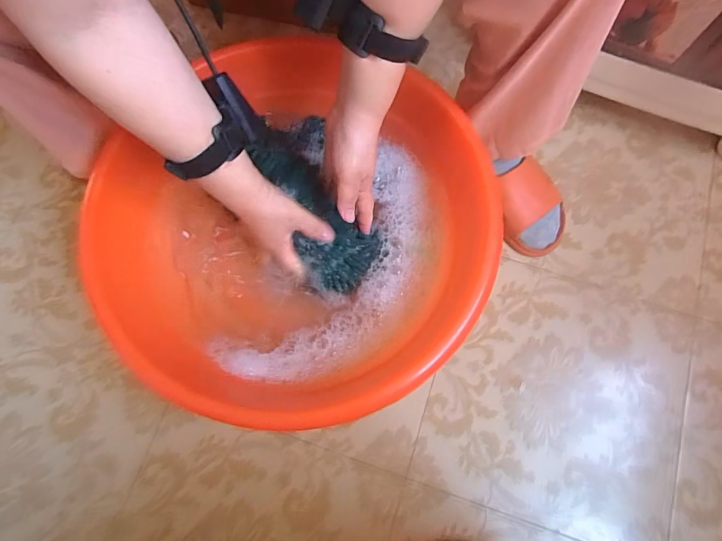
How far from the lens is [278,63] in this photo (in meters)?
0.53

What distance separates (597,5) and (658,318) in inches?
15.79

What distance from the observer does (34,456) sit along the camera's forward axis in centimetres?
50.2

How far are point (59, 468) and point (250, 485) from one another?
0.23 meters

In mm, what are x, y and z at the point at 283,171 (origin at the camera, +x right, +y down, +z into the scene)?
(-87, -112, 480)

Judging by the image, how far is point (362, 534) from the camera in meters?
0.48

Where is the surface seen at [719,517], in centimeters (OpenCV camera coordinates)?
(41.2, 28.4, 48.7)

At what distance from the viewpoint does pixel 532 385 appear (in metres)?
0.52

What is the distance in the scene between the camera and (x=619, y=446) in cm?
50.0

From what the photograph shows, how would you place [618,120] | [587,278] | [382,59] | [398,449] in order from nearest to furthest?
[382,59] < [398,449] < [587,278] < [618,120]

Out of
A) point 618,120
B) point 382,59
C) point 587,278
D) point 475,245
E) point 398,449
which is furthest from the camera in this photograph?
point 618,120

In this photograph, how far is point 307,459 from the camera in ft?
1.66

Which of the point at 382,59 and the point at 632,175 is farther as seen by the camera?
the point at 632,175

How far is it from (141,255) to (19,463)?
293 millimetres

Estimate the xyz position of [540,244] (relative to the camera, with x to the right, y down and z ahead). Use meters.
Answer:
(0.232, -0.034, 0.547)

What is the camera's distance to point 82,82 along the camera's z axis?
29.5 centimetres

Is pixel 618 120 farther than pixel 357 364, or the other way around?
pixel 618 120

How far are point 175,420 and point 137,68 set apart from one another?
1.297 feet

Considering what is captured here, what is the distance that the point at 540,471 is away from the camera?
497mm

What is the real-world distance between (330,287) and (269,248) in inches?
3.35

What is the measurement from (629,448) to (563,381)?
101 millimetres

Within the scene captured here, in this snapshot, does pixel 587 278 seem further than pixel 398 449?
Yes

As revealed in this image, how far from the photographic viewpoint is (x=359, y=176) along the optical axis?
42.5 cm
